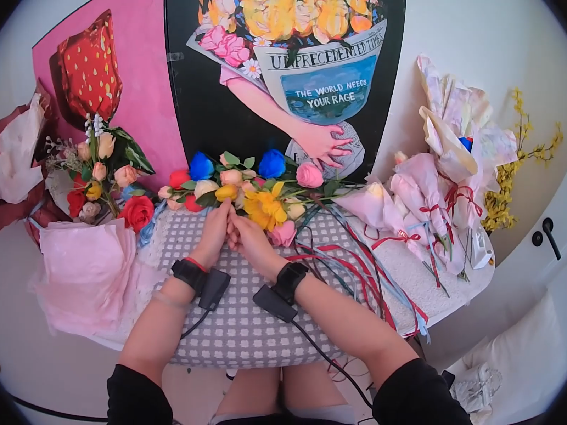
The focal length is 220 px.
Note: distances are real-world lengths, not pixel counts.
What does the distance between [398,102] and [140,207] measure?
648mm

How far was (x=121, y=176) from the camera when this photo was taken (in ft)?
1.079

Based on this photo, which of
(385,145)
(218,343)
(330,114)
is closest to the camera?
(218,343)

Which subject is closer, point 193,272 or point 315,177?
point 193,272

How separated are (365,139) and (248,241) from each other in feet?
1.180

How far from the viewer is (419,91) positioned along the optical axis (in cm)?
39.1

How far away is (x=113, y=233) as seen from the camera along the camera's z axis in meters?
0.327

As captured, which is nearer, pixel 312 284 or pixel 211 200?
pixel 312 284

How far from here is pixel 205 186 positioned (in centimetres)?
43.9

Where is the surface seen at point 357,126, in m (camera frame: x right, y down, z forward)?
(0.170, -0.195, 0.449)

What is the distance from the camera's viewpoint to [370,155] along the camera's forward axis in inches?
20.14

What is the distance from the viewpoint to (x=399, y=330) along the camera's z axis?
0.306 metres

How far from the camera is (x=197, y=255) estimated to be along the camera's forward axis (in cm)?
34.0

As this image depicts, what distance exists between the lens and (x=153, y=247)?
40.5 cm

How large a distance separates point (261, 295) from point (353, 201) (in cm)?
27.8

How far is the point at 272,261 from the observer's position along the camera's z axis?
33.3 centimetres

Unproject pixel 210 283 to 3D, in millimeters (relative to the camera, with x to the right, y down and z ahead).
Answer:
(-115, 113, 318)

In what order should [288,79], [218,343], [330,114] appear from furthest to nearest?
[330,114], [288,79], [218,343]

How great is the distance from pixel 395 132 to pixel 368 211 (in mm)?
222

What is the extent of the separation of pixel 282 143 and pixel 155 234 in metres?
0.349

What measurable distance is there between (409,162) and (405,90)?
173 mm

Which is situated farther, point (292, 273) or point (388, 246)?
point (388, 246)

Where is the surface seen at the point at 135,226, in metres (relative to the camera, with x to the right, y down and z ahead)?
(-0.327, 0.033, 0.400)
